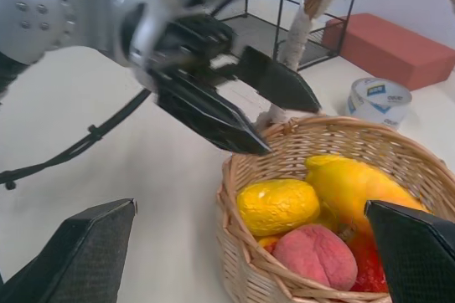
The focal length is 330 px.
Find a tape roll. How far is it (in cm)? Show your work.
Pixel: (380, 108)
Endpoints: (350, 92), (408, 109)
Apparent size = √((408 - 350)² + (109 - 92)²) = 60 px
Actual size ≈ 8.2 cm
Depth = focal length · actual size / apparent size = 330 · 8.2 / 60 = 45.1 cm
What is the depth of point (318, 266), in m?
0.219
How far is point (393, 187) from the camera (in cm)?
26.9
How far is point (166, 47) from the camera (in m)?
0.188
